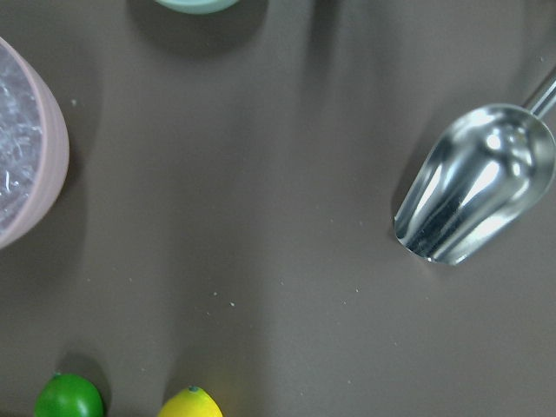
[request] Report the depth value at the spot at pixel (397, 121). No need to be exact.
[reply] 0.38 metres
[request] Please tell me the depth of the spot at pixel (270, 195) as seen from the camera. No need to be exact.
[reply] 0.38 metres
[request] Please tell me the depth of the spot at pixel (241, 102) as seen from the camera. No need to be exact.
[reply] 0.38 metres
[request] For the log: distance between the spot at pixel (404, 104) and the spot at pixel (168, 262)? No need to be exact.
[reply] 0.27 metres
